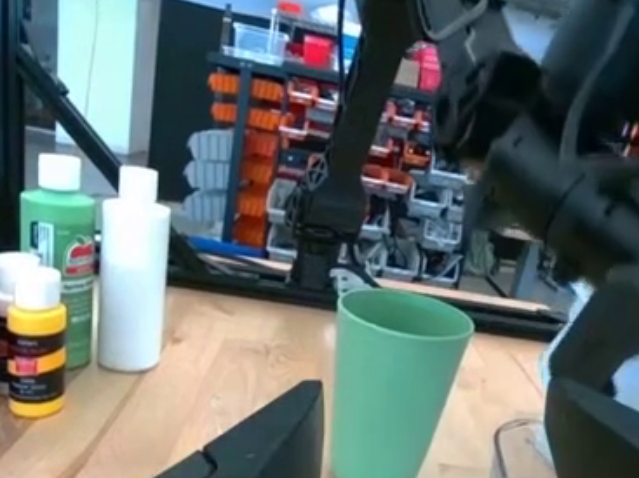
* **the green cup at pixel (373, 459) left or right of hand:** left
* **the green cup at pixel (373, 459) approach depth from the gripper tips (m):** 0.20
